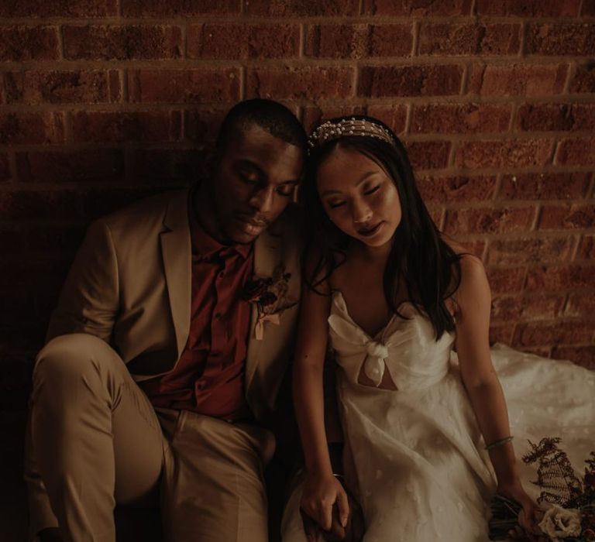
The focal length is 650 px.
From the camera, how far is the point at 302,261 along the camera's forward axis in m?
1.89

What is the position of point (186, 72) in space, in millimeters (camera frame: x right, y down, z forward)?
(-307, -549, 1805)

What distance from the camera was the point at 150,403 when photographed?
1823mm

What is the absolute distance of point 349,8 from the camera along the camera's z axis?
181 cm

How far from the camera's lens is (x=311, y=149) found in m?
1.73

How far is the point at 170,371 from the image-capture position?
1.82 metres

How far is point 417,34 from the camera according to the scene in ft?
6.15

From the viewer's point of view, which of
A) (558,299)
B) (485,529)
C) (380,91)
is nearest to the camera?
(485,529)

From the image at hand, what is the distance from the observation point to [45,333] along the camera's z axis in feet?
6.93

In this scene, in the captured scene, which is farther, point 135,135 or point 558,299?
point 558,299

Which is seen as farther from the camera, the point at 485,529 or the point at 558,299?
the point at 558,299

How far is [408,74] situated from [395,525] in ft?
4.06

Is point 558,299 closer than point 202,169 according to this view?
No

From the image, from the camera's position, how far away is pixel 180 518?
1.68 metres

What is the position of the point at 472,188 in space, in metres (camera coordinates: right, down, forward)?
(0.57, -0.27, 2.11)

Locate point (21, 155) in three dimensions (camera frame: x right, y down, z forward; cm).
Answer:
(-78, -33, 184)

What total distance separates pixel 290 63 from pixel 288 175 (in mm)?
386

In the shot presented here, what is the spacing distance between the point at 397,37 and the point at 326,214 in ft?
1.80

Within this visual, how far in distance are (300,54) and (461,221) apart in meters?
0.76

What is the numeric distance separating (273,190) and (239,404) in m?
0.68

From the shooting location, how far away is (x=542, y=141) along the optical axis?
82.0 inches

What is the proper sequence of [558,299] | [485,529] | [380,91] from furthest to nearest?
[558,299] → [380,91] → [485,529]

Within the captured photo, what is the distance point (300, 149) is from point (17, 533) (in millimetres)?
1341
